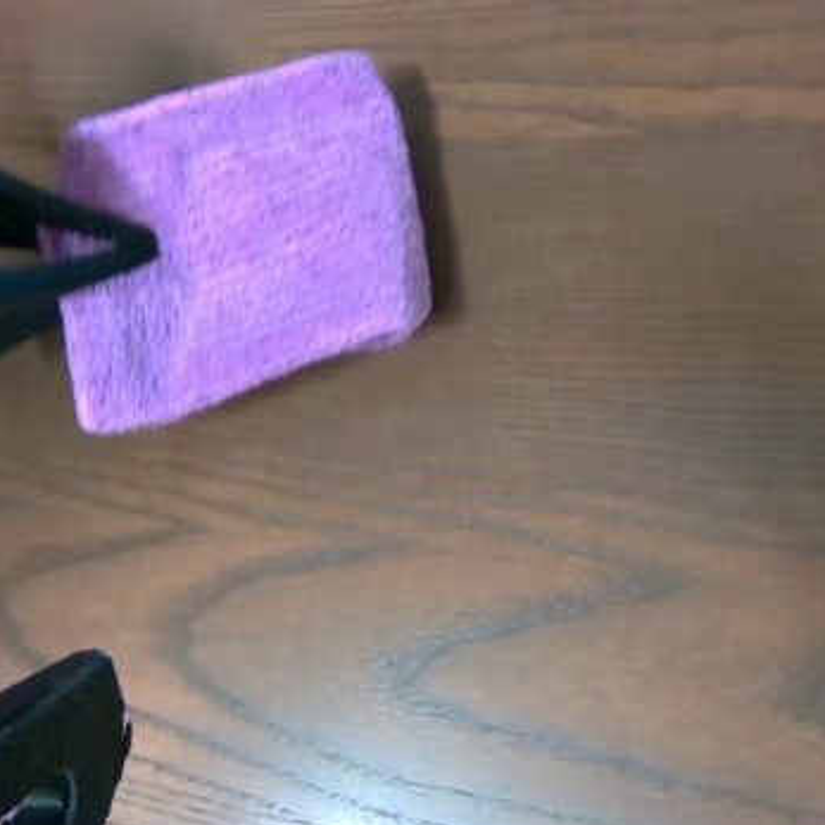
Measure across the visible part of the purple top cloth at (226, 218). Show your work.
Real span ≈ 12.7 cm
Endpoints: (193, 88), (268, 378)
Span in pixels = √((268 − 193)² + (378 − 88)²) = 300 px
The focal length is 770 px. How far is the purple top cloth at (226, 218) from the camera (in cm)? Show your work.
Depth = focal length × real span / span in pixels = 770 × 12.7 / 300 = 32.6 cm
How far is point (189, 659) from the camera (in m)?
0.30
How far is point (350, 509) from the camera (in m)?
0.30
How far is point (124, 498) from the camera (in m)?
0.33
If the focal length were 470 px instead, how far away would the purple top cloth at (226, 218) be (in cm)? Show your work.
Depth = focal length × real span / span in pixels = 470 × 12.7 / 300 = 19.9 cm
